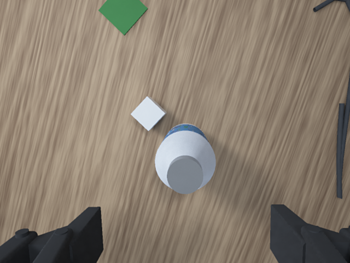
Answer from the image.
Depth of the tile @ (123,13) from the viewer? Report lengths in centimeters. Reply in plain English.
From the lens, the tile @ (123,13) is about 34cm away.
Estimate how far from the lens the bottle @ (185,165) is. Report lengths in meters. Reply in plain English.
Seen from the camera, the bottle @ (185,165) lies at a depth of 0.20m.
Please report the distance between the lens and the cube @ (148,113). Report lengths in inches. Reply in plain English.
Seen from the camera, the cube @ (148,113) lies at a depth of 13in.
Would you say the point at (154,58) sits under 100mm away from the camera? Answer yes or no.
No.
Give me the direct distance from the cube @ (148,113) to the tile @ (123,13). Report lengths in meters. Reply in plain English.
The real-world distance between the cube @ (148,113) and the tile @ (123,13) is approximately 0.14m.
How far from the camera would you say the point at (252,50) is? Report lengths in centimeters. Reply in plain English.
The point at (252,50) has a depth from the camera of 34cm.
